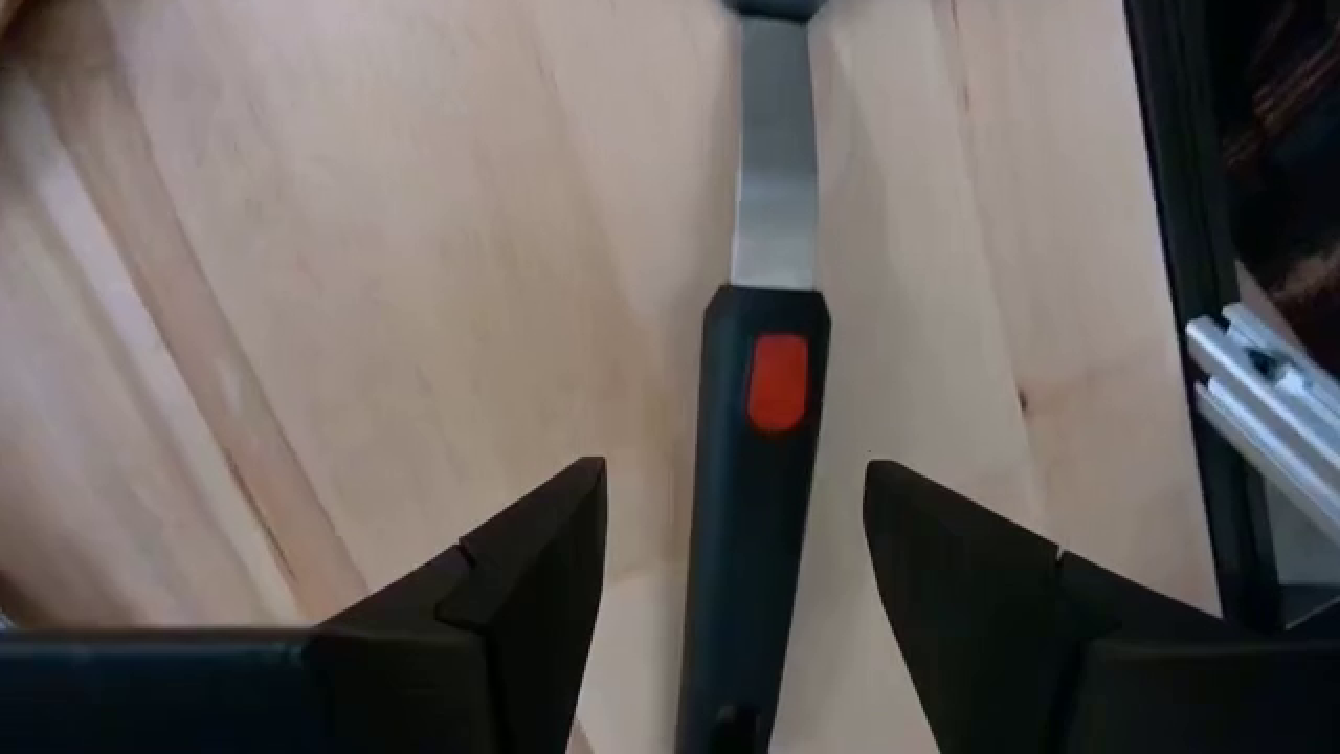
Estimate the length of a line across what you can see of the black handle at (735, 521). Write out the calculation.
Physical size ≈ 2.3 cm
Edges: (693, 518), (802, 526)
Size in the image = √((802 − 693)² + (526 − 518)²) = 109 px
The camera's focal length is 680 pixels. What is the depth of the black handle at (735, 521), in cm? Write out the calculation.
Depth = focal length × physical size ÷ size in the image = 680 × 2.3 ÷ 109 = 14.3 cm
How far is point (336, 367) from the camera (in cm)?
13.8
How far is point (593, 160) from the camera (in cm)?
14.5
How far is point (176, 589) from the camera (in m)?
0.136
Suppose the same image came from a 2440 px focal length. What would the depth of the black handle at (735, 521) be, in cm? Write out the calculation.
Depth = focal length × physical size ÷ size in the image = 2440 × 2.3 ÷ 109 = 51.5 cm
